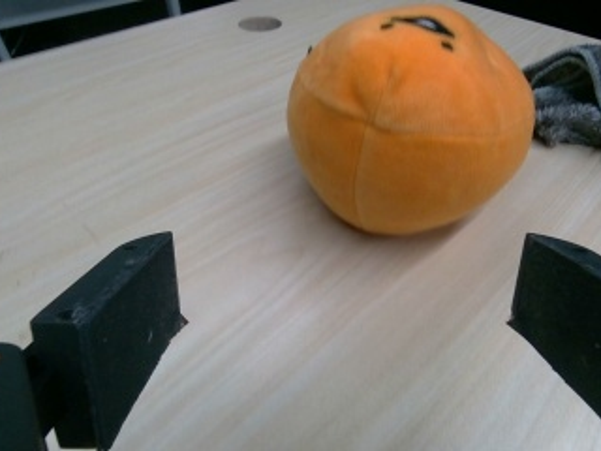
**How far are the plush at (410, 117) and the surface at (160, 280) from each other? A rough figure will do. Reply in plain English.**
It comes to 12 cm.

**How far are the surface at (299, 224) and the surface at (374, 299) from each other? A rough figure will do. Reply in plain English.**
It comes to 6 cm.

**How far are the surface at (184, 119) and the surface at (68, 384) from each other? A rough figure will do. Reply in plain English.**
It comes to 28 cm.

